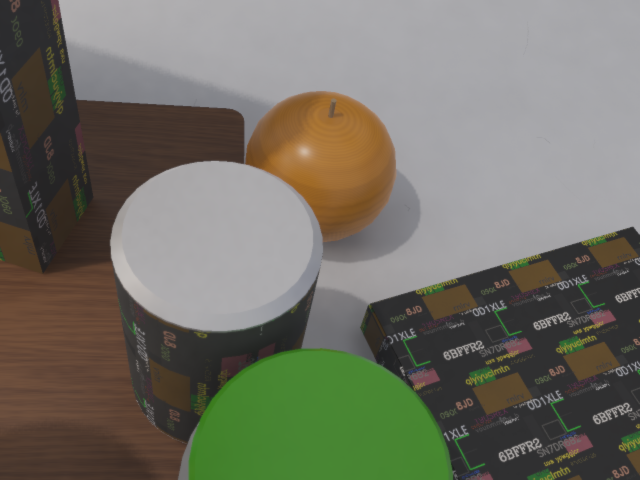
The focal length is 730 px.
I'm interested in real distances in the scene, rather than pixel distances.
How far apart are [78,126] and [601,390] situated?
10.80 inches

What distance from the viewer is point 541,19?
0.548 m

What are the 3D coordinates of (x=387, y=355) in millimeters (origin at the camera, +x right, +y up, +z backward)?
(32, -54, -343)

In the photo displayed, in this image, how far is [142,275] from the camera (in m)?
0.241

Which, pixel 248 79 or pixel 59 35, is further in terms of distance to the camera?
pixel 248 79

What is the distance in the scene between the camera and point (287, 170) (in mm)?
346

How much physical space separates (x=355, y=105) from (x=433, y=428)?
0.595ft

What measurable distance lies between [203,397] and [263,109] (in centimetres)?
22.4

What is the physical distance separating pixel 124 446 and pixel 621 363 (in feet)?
0.762

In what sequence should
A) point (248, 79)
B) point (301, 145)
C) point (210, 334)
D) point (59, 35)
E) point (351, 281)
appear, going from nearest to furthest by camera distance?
point (210, 334)
point (59, 35)
point (301, 145)
point (351, 281)
point (248, 79)

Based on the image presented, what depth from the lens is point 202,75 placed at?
18.23 inches

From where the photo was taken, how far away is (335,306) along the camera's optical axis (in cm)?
37.4

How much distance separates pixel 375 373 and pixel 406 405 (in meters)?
0.015

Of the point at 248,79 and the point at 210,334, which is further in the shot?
the point at 248,79

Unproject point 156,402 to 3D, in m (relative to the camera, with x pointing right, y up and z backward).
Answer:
(-0.066, -0.066, -0.296)

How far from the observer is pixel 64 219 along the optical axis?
36.6cm

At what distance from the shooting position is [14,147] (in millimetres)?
297

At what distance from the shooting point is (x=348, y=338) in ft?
1.194

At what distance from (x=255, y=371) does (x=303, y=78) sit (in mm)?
277

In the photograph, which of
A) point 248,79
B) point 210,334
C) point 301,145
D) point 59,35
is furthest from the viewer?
point 248,79

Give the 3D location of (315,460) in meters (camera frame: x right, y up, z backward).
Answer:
(-0.001, -0.067, -0.224)

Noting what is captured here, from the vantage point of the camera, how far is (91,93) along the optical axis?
1.446 ft
